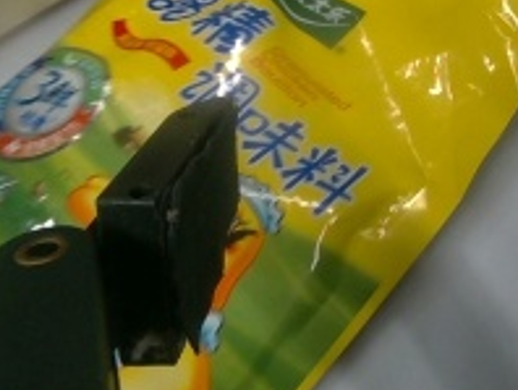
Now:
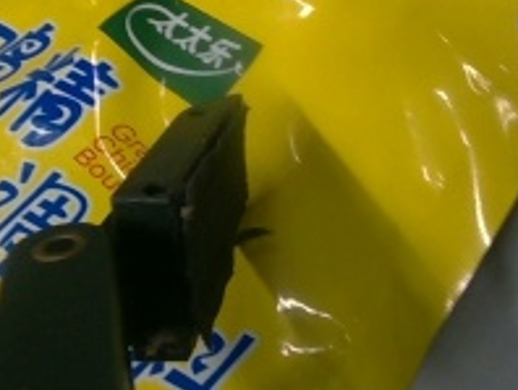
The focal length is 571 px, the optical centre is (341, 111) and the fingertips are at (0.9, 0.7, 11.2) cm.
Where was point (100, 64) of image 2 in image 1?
[262, 10]
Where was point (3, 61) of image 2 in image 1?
[186, 6]
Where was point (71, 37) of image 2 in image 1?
out of view
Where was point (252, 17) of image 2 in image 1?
out of view
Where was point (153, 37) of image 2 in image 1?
[291, 1]
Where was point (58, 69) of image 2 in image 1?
[234, 11]
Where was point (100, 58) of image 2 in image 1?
[262, 7]
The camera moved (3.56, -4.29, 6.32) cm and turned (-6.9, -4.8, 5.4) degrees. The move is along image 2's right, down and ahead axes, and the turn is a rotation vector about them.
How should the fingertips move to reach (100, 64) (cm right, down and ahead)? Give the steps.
In image 1: (262, 10)
Lens distortion: small
Corrected for the turn = (262, 10) rotated by (6.9, 4.8, -5.4) degrees = (296, -56)
Disparity in x = 296 - 100 = 196 px
Pixels from centre = 296 - 341 = -45 px
Depth = (focal length · move right - pixels from centre · move ahead) / disparity = (571 · 3.56 - (-45) · 6.32) / 196 = (2032.76 - (-284.4)) / 196 = 2317.16 / 196 = 11.8 cm
Right of the camera = (x - centre x) · depth / focal length = (100 - 341) · 11.8 / 571 = -5.0 cm
Down from the camera = (y - centre y) · depth / focal length = (64 - 111) · 11.8 / 571 = -1.0 cm
Offset = (right, down, depth) - fingertips = (-5.0, -1.0, 11.8) - (0.9, 0.7, 11.2) = (-5.9, -1.7, 0.6) cm
If I closed now, would that point be between the fingertips? no
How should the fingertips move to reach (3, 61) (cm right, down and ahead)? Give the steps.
In image 1: (186, 6)
Lens distortion: small
Corrected for the turn = (186, 6) rotated by (6.9, 4.8, -5.4) degrees = (220, -51)
Disparity in x = 220 - 3 = 217 px
Pixels from centre = 220 - 341 = -121 px
Depth = (focal length · move right - pixels from centre · move ahead) / disparity = (571 · 3.56 - (-121) · 6.32) / 217 = (2032.76 - (-764.72)) / 217 = 2797.48 / 217 = 12.9 cm
Right of the camera = (x - centre x) · depth / focal length = (3 - 341) · 12.9 / 571 = -7.6 cm
Down from the camera = (y - centre y) · depth / focal length = (61 - 111) · 12.9 / 571 = -1.1 cm
Offset = (right, down, depth) - fingertips = (-7.6, -1.1, 12.9) - (0.9, 0.7, 11.2) = (-8.5, -1.8, 1.7) cm
If I closed now, would that point be between the fingertips? no
